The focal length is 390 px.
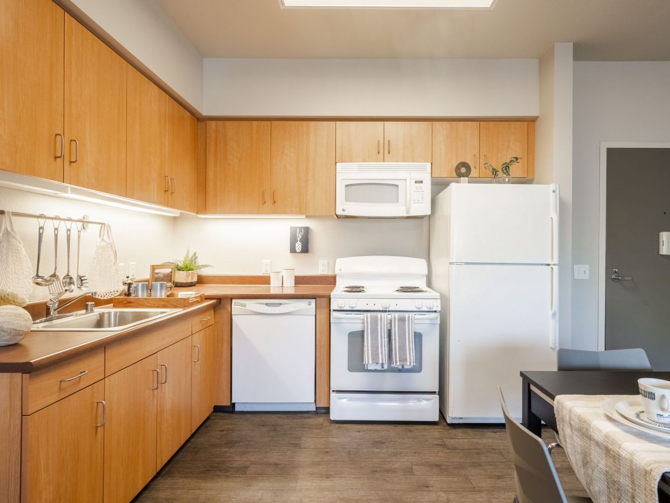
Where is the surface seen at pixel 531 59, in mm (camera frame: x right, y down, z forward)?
(1566, -1524, 2964)

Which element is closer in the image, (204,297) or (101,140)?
(101,140)

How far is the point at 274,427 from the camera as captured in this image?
268 cm

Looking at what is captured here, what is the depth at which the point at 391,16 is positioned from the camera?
2.46 meters

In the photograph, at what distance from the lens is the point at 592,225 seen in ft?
9.85

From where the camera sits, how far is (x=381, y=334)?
265 cm

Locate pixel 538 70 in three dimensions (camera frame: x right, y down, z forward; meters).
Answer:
(1.62, -1.44, 2.97)

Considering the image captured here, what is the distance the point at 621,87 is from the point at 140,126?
3.63m

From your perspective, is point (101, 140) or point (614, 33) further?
point (614, 33)

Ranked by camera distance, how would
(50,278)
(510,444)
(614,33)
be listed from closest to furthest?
(510,444) < (50,278) < (614,33)

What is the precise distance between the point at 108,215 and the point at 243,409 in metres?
1.64

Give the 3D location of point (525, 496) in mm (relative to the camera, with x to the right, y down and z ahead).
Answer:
(499, 638, 989)

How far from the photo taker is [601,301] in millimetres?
2981

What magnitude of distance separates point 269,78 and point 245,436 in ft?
8.72

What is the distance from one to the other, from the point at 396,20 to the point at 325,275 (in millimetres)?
2004

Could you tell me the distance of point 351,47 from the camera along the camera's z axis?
2896mm

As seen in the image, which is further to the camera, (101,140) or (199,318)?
(199,318)

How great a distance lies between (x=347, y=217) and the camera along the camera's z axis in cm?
329

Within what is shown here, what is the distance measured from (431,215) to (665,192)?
184cm

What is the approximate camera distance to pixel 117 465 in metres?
1.71

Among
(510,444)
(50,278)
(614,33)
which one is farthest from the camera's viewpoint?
(614,33)

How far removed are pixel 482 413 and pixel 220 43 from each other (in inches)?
129

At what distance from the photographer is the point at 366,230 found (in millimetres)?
3455
